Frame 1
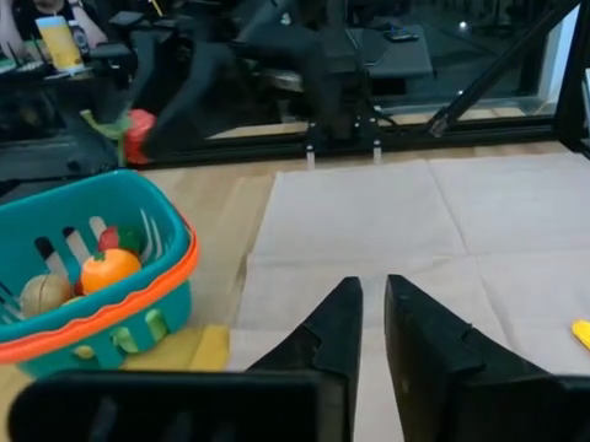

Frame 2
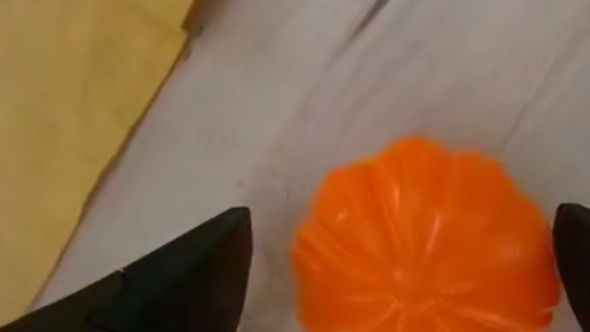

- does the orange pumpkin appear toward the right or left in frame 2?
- Right.
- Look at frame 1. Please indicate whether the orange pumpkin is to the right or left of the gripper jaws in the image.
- Left.
